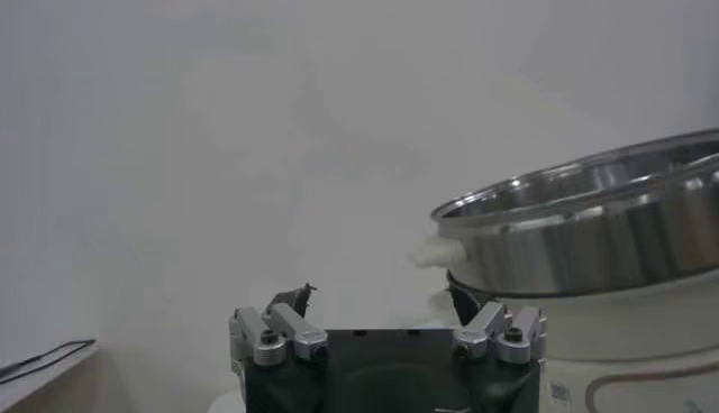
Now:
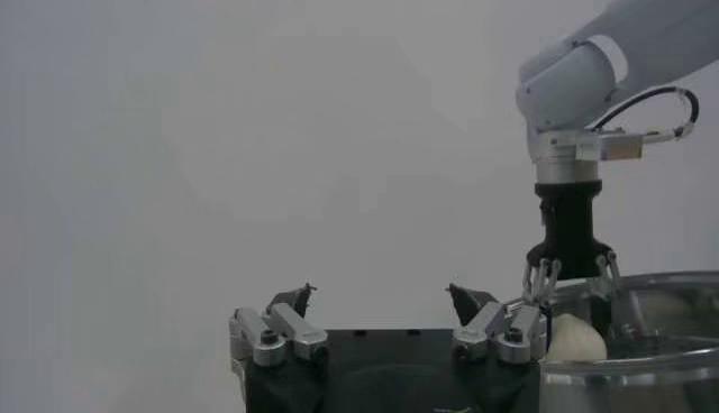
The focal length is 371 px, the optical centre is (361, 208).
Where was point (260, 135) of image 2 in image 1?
[216, 39]
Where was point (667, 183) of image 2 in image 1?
[636, 74]
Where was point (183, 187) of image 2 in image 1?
[140, 101]
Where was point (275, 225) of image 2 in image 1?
[243, 135]
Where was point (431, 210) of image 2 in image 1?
[402, 112]
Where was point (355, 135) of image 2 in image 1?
[319, 35]
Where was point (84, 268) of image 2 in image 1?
[47, 193]
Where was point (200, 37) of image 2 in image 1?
out of view
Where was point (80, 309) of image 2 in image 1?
[51, 234]
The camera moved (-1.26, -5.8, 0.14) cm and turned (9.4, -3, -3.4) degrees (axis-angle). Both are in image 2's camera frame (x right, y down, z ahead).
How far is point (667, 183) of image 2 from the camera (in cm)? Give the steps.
In image 1: (636, 74)
Lens distortion: small
Without the rotation = (636, 74) rotated by (-9.4, 3, 3.4) degrees = (661, 152)
Parallax in y = 152 - 183 = -31 px
Pixels from centre = 152 - 208 = -56 px
Depth = (focal length · move down - pixels from centre · move ahead) / parallax = (371 · (-5.8) - (-56) · 0.14) / (-31) = (-2151.8 - (-7.84)) / (-31) = -2143.96 / (-31) = 69.2 cm
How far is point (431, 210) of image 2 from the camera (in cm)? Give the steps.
In image 1: (402, 112)
Lens distortion: small
Without the rotation = (402, 112) rotated by (-9.4, 3, 3.4) degrees = (424, 177)
Parallax in y = 177 - 210 = -33 px
Pixels from centre = 177 - 208 = -31 px
Depth = (focal length · move down - pixels from centre · move ahead) / parallax = (371 · (-5.8) - (-31) · 0.14) / (-33) = (-2151.8 - (-4.34)) / (-33) = -2147.46 / (-33) = 65.1 cm
